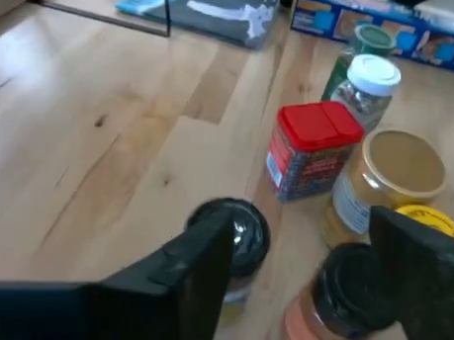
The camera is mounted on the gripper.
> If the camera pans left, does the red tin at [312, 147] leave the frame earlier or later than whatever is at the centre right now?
earlier
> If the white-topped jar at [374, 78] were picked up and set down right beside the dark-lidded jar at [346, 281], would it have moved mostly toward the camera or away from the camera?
toward the camera
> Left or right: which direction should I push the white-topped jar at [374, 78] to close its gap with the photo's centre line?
left
